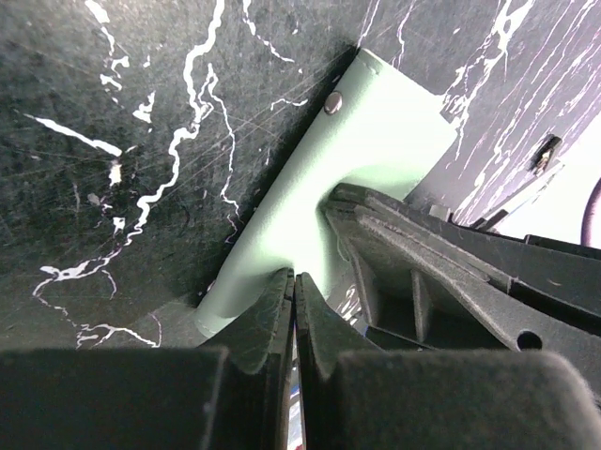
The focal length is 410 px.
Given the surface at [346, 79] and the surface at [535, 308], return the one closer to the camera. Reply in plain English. Looking at the surface at [346, 79] and the surface at [535, 308], what sits nearer the lens is the surface at [346, 79].
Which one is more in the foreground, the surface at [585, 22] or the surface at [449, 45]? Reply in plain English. Of the surface at [585, 22] and the surface at [449, 45], the camera is closer to the surface at [449, 45].
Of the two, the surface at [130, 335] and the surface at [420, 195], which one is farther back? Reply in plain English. In this photo, of the surface at [130, 335] and the surface at [420, 195], the more distant one is the surface at [420, 195].
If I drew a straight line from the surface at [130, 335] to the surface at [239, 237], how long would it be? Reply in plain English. The 3D distance between the surface at [130, 335] and the surface at [239, 237] comes to 4.7 cm.
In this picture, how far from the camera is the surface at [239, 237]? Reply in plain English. The photo places the surface at [239, 237] at a depth of 13.5 cm.
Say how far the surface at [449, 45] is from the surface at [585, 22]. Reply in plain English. The direct distance between the surface at [449, 45] and the surface at [585, 22] works out to 16.1 cm.
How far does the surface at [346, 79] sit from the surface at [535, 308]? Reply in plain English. The 3D distance between the surface at [535, 308] and the surface at [346, 79] comes to 10.4 cm.
